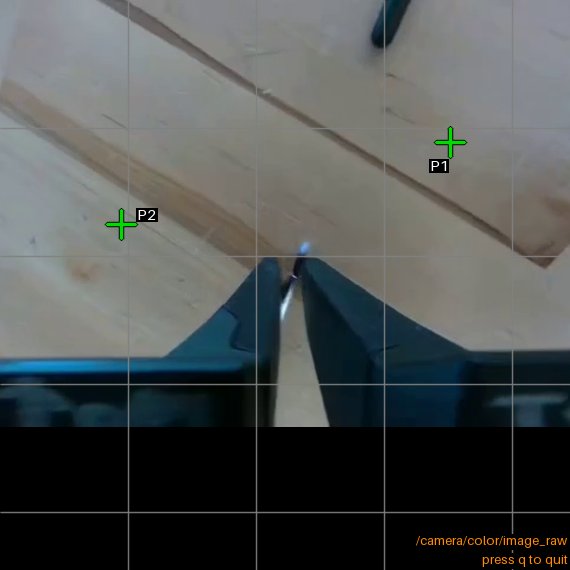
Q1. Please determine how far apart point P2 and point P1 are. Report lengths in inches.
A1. About 3.8 inches.

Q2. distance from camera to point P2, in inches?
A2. Depth: 4.6 inches.

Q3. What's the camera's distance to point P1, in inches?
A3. Approximately 3.9 inches.

